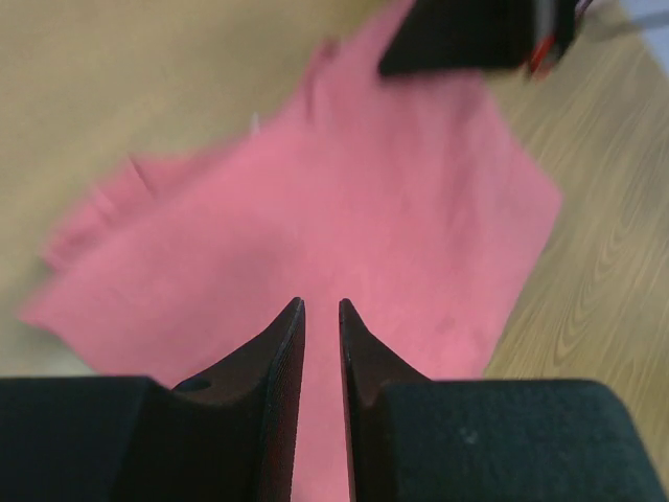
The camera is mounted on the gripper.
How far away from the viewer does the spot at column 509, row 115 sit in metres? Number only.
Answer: 0.360
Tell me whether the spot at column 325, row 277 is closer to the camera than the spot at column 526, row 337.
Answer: Yes.
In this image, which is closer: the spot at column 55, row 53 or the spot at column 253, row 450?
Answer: spot at column 253, row 450
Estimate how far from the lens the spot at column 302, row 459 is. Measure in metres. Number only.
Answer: 0.228
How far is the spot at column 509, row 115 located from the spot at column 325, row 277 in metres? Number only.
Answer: 0.235
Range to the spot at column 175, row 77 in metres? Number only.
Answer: 0.240
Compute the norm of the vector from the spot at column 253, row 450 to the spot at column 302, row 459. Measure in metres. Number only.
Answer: 0.186
